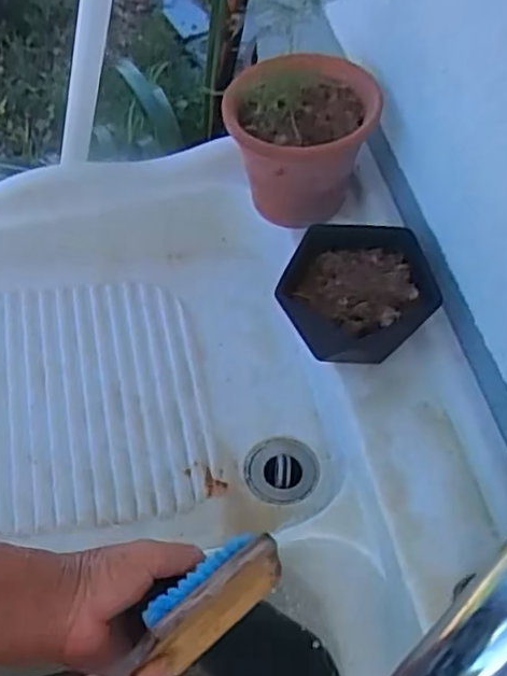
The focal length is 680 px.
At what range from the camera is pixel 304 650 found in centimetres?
52.5

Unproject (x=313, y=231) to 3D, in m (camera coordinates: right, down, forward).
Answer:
(0.048, -0.084, 0.589)

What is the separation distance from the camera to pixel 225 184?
2.399 feet

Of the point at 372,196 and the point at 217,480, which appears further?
the point at 372,196

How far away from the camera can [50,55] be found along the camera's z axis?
2.360 m

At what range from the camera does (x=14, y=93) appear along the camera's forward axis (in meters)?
2.269

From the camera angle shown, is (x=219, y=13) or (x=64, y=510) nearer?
(x=64, y=510)

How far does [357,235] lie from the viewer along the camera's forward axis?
0.589 meters

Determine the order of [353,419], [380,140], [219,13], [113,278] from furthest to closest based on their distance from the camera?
[219,13]
[113,278]
[380,140]
[353,419]

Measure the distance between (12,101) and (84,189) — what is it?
1.774 meters

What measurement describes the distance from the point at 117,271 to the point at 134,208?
6.7 cm

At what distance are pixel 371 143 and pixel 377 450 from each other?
0.289 meters

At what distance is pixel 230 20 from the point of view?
117.2cm

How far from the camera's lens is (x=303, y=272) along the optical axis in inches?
22.51

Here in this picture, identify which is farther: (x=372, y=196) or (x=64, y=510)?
(x=372, y=196)

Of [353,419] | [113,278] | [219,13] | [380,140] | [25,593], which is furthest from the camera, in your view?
[219,13]

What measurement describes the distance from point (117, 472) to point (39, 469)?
0.231 ft

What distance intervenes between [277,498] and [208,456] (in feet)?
0.244

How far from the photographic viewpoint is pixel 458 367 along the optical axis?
1.796 feet

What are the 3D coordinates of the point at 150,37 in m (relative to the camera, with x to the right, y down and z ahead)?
(-0.344, -0.956, 2.378)

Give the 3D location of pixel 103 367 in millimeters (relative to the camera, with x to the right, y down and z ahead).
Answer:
(-148, 30, 668)

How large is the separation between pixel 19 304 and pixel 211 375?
21.9 centimetres

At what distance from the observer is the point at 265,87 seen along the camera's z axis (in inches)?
24.02
